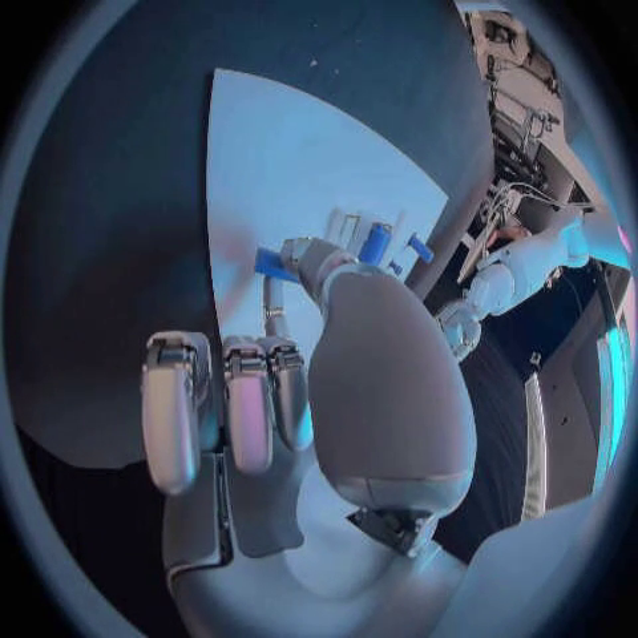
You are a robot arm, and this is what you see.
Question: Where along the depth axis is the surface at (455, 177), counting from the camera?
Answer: about 24.4 centimetres

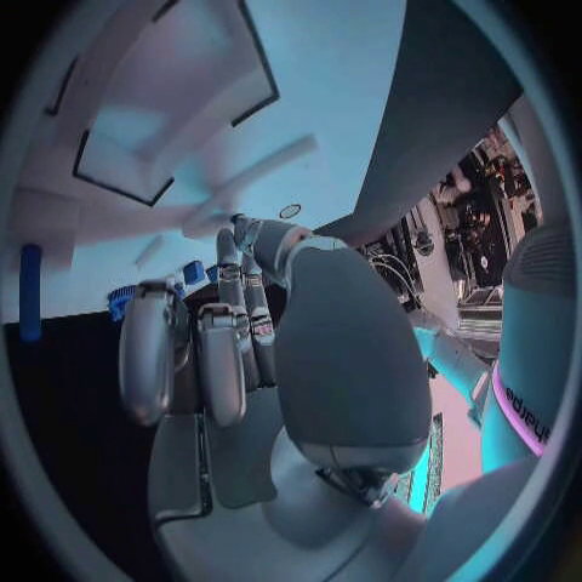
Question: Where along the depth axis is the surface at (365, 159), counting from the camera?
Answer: about 11.9 centimetres

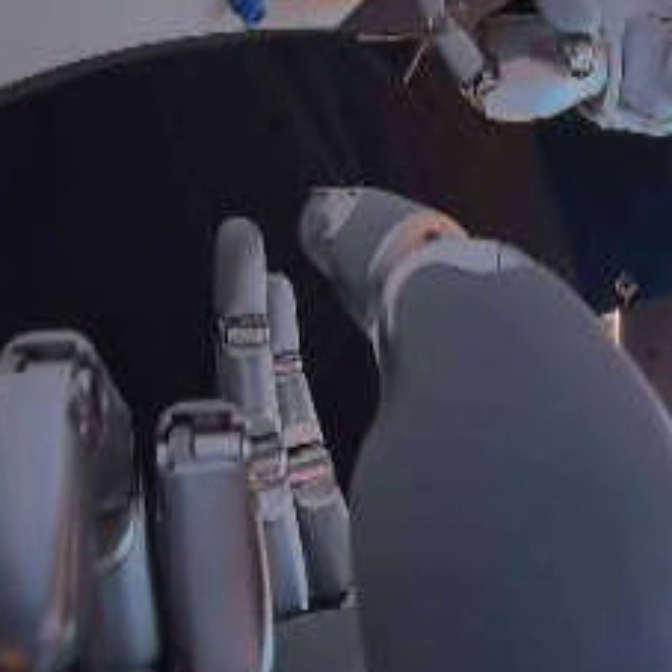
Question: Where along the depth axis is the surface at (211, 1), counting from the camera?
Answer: about 21.6 centimetres

